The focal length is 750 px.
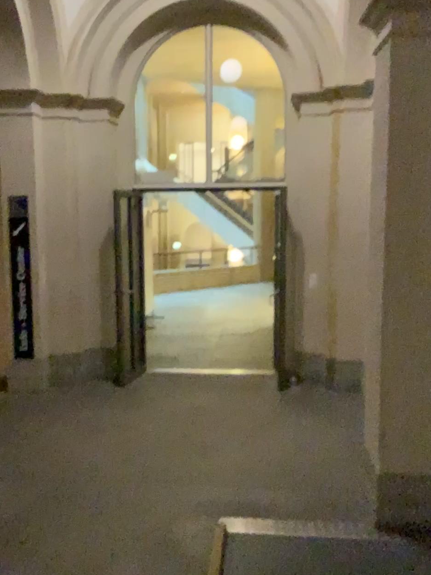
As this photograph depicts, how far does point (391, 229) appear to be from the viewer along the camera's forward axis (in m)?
4.39

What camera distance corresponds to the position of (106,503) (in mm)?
4848

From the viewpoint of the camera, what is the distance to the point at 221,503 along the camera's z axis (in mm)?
4909

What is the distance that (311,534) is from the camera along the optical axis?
14.4 ft

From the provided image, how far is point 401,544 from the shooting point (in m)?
4.25

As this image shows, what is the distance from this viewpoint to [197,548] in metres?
4.23

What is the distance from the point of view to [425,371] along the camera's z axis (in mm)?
4436

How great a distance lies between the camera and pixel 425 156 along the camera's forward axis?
424 cm

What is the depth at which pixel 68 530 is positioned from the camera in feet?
14.5
